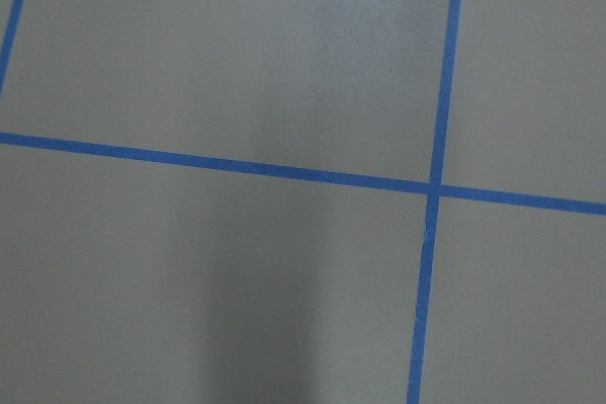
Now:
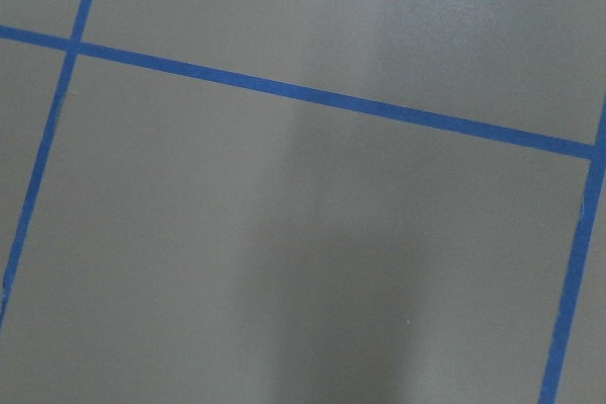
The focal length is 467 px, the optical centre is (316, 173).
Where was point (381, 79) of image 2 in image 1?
[260, 144]
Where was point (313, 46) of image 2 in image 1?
[201, 121]
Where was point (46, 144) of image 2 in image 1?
out of view
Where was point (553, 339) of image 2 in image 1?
[414, 341]
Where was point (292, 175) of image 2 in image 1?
[193, 231]
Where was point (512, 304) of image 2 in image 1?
[380, 316]
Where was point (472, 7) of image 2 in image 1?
[327, 81]
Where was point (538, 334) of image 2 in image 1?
[402, 338]
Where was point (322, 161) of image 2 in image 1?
[217, 216]
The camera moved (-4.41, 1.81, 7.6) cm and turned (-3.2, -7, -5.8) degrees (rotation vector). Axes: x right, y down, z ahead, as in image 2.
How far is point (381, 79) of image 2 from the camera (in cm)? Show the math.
Same point in image 1: (260, 144)
Lens distortion: small
Without the rotation = (260, 144) rotated by (3.2, 7, 5.8) degrees = (322, 115)
Disparity in x = 322 - 381 = -59 px
Pixels from centre = 322 - 316 = 6 px
Depth = (focal length * move right - pixels from centre * move ahead) / disparity = (467 * (-4.41) - 6 * 7.6) / (-59) = (-2059.47 - 45.6) / (-59) = -2105.07 / (-59) = 35.7 cm
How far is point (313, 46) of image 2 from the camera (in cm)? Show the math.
Same point in image 1: (201, 121)
Lens distortion: small
Without the rotation = (201, 121) rotated by (3.2, 7, 5.8) degrees = (266, 87)
Disparity in x = 266 - 313 = -47 px
Pixels from centre = 266 - 316 = -50 px
Depth = (focal length * move right - pixels from centre * move ahead) / disparity = (467 * (-4.41) - (-50) * 7.6) / (-47) = (-2059.47 - (-380)) / (-47) = -1679.47 / (-47) = 35.7 cm
